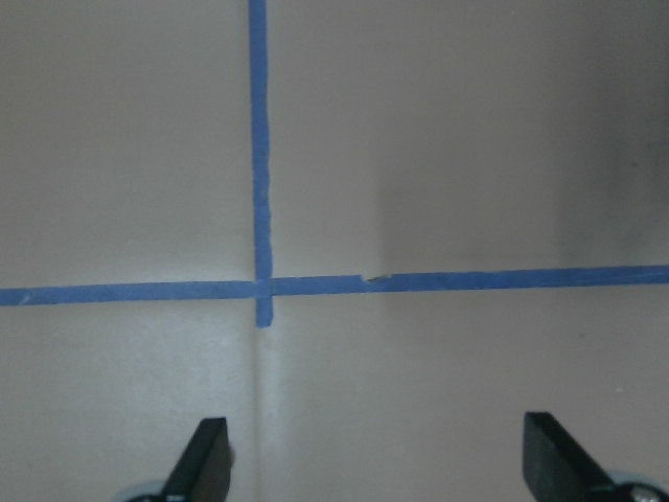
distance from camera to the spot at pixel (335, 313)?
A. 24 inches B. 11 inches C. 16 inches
B. 11 inches
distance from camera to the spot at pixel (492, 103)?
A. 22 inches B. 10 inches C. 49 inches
B. 10 inches
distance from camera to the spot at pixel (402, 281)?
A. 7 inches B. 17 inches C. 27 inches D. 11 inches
D. 11 inches
